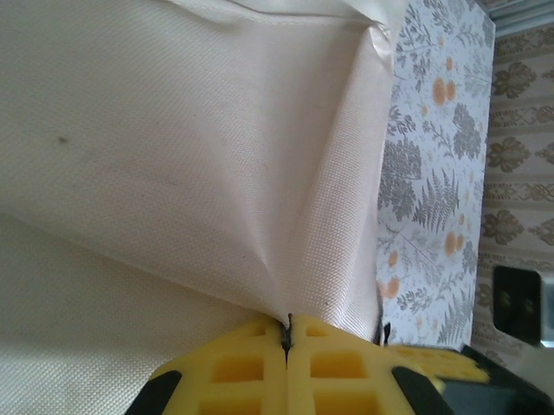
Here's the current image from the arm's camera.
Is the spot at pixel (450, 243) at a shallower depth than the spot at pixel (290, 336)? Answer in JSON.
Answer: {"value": false}
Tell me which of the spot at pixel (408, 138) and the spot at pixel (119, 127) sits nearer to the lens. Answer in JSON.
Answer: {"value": "spot at pixel (119, 127)"}
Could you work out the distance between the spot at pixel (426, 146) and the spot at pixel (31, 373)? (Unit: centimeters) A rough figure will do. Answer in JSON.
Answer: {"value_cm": 48}
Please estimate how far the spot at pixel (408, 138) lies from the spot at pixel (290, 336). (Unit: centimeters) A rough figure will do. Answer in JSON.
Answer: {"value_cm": 41}
